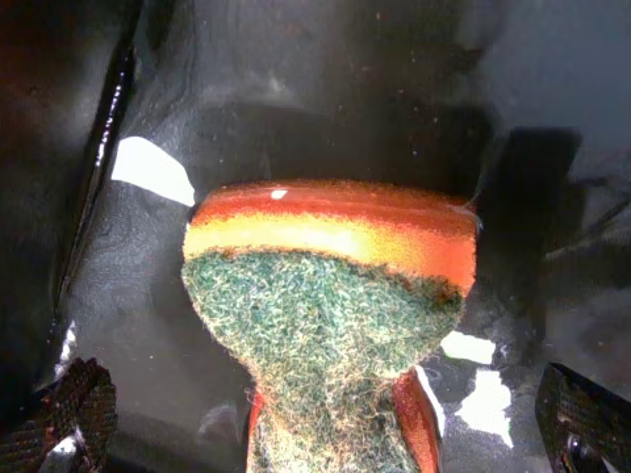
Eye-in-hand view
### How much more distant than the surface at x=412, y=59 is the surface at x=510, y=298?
By about 0.023 m.

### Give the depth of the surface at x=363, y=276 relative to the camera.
Close to 0.075 m.

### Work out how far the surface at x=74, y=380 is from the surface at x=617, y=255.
Straight line: 0.117 m.

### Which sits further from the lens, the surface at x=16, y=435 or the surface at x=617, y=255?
Probably the surface at x=617, y=255.

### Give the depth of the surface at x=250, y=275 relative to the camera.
Somewhere near 0.080 m.

